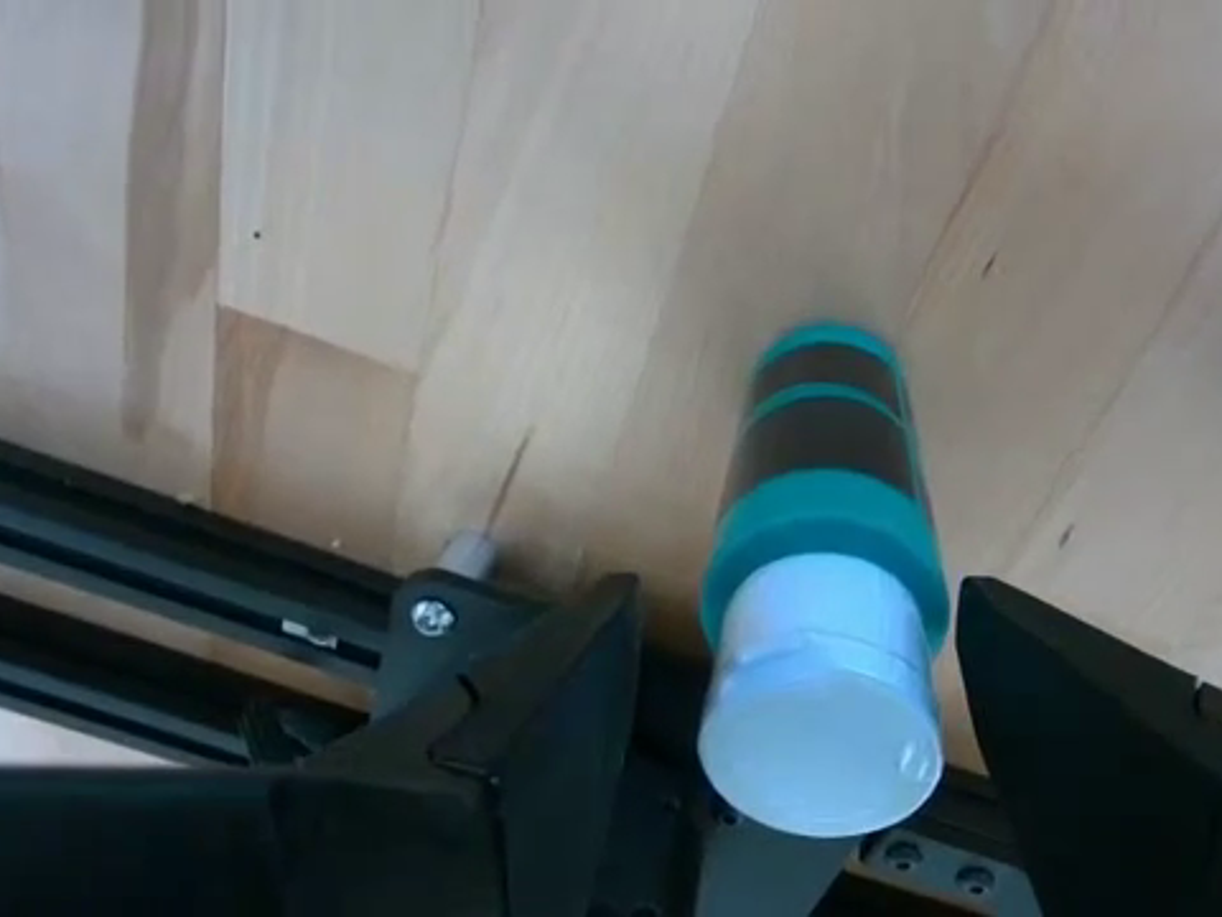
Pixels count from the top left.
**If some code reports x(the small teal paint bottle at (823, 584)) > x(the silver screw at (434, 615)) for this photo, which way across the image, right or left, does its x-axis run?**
right

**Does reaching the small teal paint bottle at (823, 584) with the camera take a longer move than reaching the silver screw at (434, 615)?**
no

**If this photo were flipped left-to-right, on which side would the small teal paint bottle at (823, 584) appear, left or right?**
left

